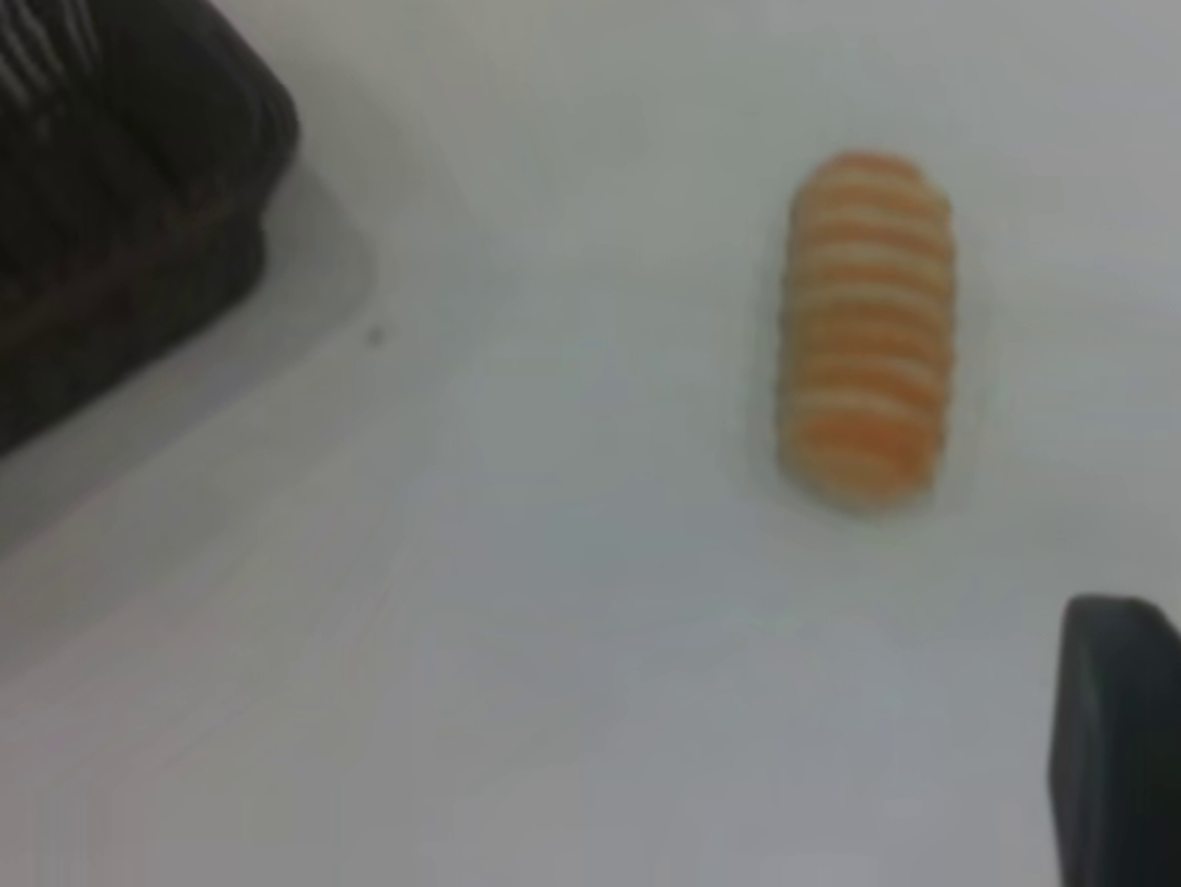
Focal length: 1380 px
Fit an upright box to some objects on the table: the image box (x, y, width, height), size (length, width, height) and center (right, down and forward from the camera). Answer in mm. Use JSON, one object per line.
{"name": "orange bread roll", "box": [777, 153, 178, 355], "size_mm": [138, 60, 43], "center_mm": [100, -40, 493]}

